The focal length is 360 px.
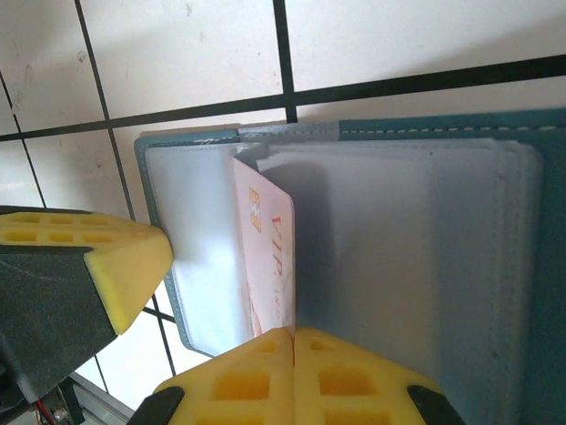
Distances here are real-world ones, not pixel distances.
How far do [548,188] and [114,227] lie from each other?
0.144 meters

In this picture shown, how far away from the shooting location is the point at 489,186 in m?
0.080

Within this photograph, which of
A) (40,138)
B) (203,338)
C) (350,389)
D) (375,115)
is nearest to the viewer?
(350,389)

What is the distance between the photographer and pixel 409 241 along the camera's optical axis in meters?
0.095

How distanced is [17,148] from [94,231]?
0.143 metres

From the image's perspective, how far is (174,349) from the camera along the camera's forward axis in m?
0.195

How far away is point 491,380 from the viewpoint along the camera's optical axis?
0.093m

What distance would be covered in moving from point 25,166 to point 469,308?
0.862ft

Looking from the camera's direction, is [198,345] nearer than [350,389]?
No

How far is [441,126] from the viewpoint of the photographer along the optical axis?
8.4cm

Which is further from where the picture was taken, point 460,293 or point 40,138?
point 40,138

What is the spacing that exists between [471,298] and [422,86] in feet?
0.176

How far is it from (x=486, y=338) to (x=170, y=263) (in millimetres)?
121

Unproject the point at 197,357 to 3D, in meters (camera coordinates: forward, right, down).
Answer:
(0.184, -0.044, 0.074)

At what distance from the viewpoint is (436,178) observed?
86 millimetres

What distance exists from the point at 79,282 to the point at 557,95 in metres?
0.140

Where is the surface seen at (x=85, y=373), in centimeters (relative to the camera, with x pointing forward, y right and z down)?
(29.4, -16.3, 13.3)

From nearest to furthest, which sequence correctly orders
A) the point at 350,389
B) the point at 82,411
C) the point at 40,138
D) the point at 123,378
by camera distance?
the point at 350,389 → the point at 40,138 → the point at 123,378 → the point at 82,411

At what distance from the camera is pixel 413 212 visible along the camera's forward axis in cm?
9.2

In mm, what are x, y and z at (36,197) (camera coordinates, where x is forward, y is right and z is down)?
(236, -163, -10)

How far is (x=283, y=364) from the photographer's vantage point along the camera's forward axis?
0.231 feet

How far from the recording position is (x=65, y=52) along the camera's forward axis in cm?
16.5
